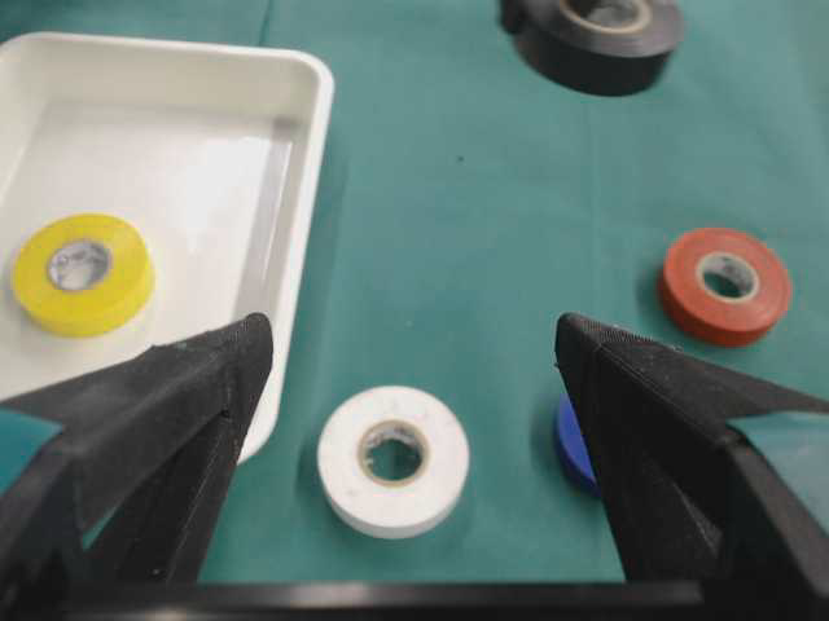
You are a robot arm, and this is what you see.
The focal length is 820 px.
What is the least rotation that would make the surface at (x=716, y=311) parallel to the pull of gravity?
Around 88 deg

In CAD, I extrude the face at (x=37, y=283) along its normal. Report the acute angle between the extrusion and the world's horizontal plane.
Around 86 deg

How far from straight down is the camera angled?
Around 32 deg

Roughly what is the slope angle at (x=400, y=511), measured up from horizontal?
Around 1 deg

